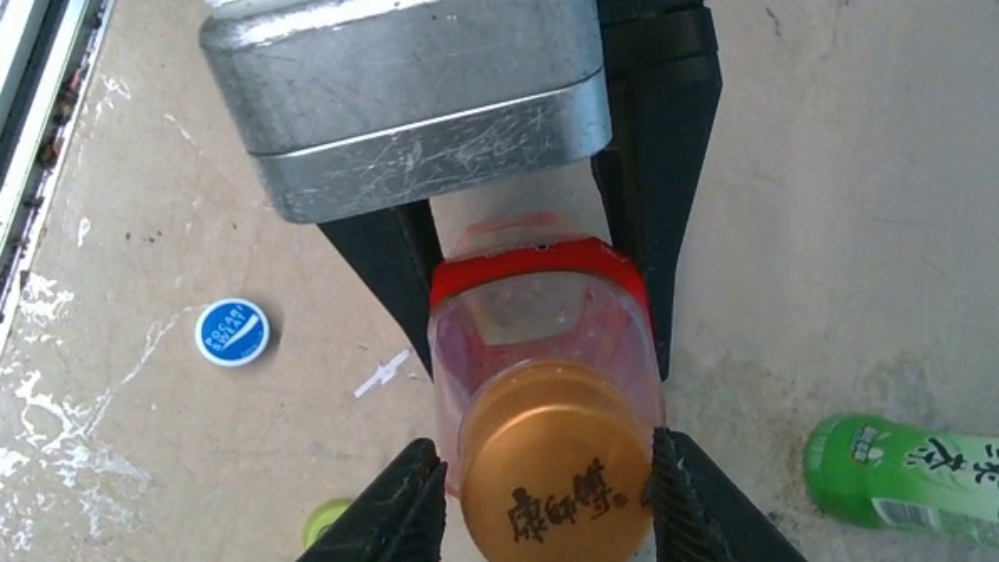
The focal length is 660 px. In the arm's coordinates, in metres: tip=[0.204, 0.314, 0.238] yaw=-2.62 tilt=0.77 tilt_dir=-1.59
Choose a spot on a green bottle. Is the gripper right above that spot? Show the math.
Green bottle: at (994, 492)
Spot straight below the gripper: (547, 470)
Error right in the image ≈ 0.285 m
Error up in the image ≈ -0.052 m
Image right, in the arm's axes = (cos(yaw), sin(yaw)) = (cos(-2.62), sin(-2.62)) = (-0.867, -0.498)
Image up, in the arm's axes = (-sin(yaw), cos(yaw)) = (0.498, -0.867)
Move = error right × image right + error up × image up = 0.285 × (-0.867, -0.498) + (-0.052) × (0.498, -0.867) = (-0.273, -0.097) m
Target = tip + move = (0.204, 0.314) + (-0.273, -0.097) = (-0.069, 0.217) m
Length of the move = √((-0.273)² + (-0.097)²) = 0.290 m
Lined up (within 0.02 m)? 0.290 ≥ 0.02, so no
